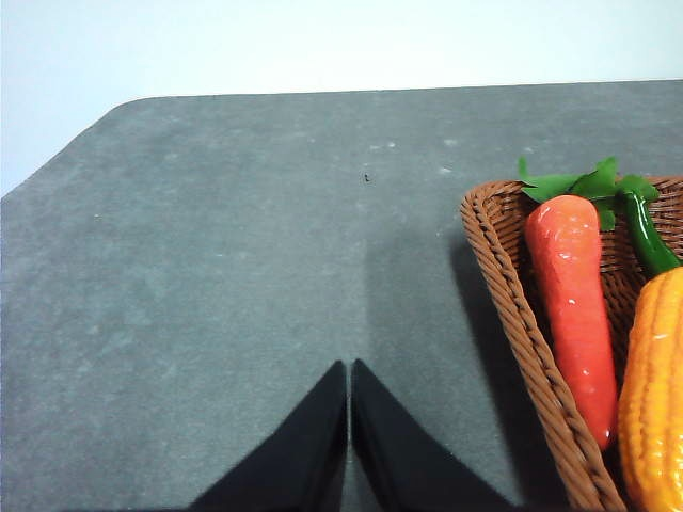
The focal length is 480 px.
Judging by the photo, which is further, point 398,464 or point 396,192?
point 396,192

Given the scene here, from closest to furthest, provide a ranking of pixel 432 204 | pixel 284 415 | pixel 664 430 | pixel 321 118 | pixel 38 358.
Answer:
pixel 664 430
pixel 284 415
pixel 38 358
pixel 432 204
pixel 321 118

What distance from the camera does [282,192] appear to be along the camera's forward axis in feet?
1.498

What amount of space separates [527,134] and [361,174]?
0.210 metres

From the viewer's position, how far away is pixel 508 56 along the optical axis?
0.683m

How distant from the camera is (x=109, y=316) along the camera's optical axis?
1.051 ft

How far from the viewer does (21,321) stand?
31.9 cm

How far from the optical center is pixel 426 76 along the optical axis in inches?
27.44

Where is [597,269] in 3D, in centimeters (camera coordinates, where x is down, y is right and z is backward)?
(0.8, 13.0, -26.1)

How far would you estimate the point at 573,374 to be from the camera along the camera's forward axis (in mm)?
226

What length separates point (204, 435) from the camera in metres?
0.245

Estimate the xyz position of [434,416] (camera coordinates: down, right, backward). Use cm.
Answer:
(8.3, 4.1, -25.0)

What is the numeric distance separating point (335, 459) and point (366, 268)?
0.869 ft

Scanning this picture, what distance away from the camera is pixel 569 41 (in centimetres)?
67.3

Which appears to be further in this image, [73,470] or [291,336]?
[291,336]

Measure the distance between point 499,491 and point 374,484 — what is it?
15.9 cm

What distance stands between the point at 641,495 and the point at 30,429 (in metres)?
0.281
